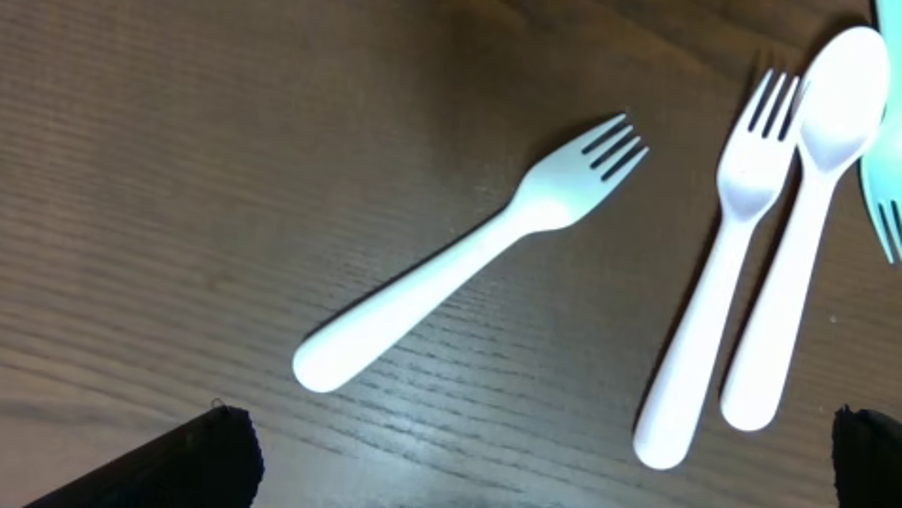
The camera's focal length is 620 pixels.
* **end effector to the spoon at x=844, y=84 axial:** 16.0 centimetres
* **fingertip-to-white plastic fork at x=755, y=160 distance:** 17.5 centimetres
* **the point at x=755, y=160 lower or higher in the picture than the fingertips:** higher
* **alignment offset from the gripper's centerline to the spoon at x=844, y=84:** 11.6 centimetres right / 1.8 centimetres up
